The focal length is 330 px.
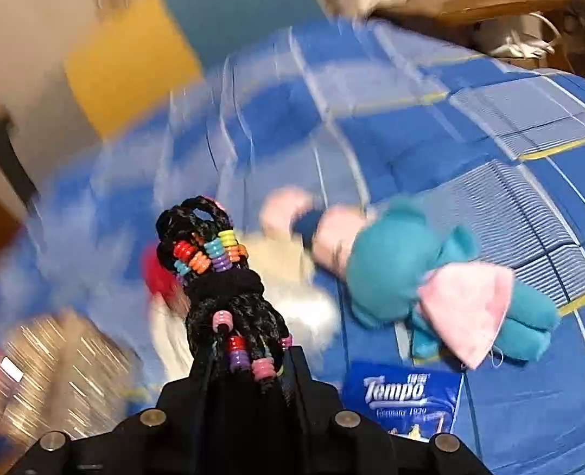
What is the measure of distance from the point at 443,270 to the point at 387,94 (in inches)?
11.94

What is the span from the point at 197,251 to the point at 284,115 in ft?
1.26

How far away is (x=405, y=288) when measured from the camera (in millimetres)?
202

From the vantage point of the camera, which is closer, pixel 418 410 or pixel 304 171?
pixel 418 410

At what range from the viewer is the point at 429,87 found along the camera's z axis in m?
0.41

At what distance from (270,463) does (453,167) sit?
0.30 m

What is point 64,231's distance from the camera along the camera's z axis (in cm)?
61.8

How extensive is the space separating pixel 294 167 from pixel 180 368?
276 millimetres

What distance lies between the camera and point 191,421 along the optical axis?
7.2 centimetres

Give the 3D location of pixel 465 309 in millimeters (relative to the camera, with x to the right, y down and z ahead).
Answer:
(107, 41, 180)

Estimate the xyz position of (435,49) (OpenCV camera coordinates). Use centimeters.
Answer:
(27.8, -35.5, 51.4)

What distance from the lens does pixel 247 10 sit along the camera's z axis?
744 millimetres

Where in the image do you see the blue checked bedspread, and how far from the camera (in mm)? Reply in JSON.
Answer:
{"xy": [522, 191], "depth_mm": 245}

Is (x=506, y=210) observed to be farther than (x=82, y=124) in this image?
No

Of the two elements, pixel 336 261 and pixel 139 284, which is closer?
pixel 336 261

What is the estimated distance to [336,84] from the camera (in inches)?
17.38

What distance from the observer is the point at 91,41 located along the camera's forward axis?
753mm

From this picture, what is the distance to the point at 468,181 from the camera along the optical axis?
278mm
